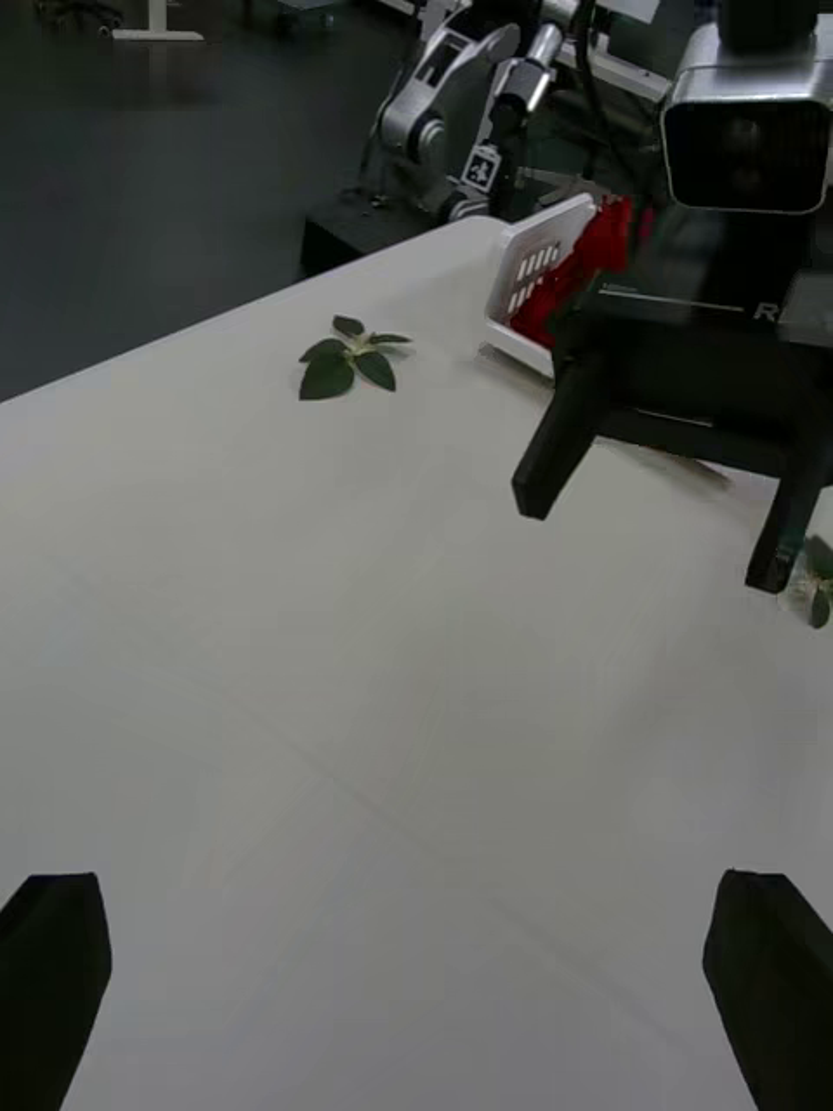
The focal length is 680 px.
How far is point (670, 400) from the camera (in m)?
0.251
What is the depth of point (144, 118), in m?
2.944
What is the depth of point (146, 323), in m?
1.950
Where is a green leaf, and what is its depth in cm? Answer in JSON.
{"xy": [325, 375], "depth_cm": 64.1}
